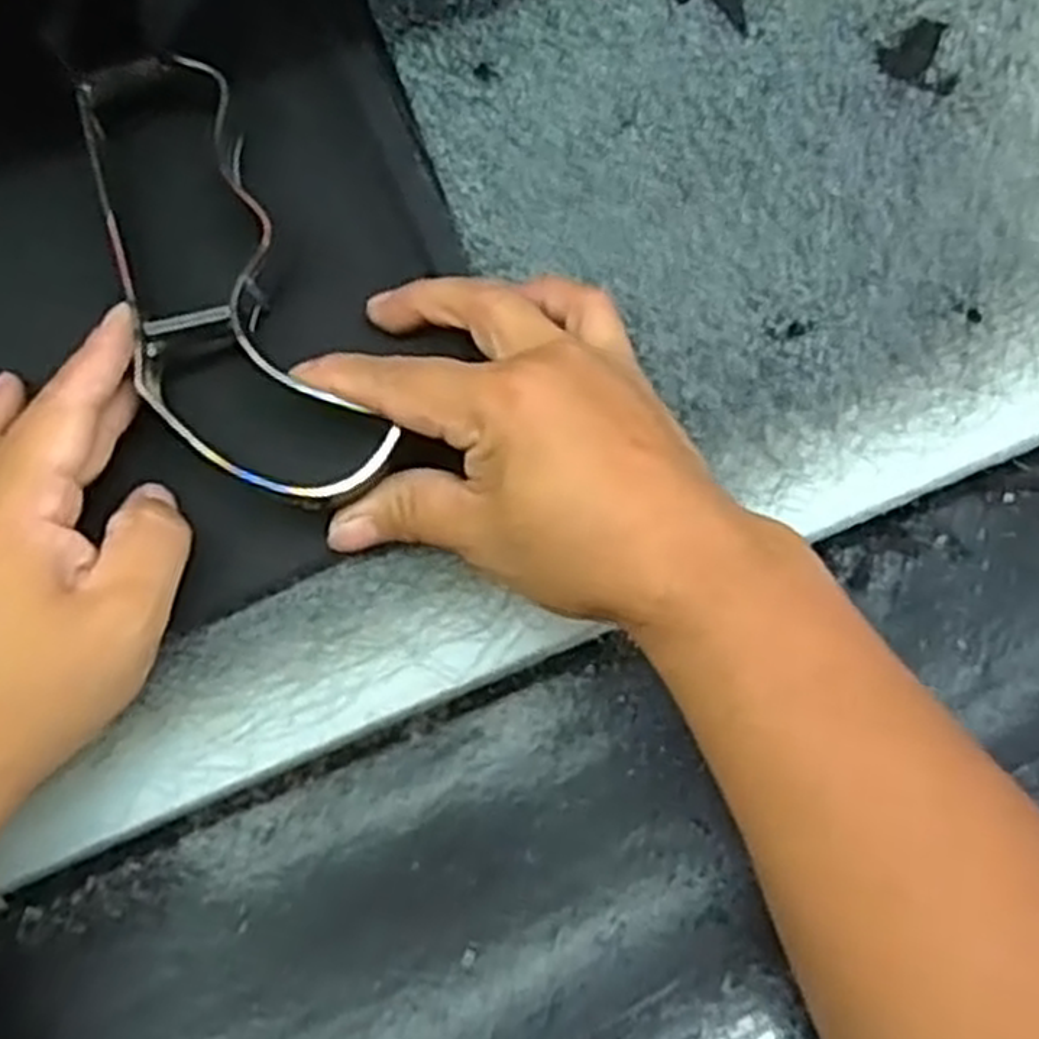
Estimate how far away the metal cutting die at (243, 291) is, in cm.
37.0
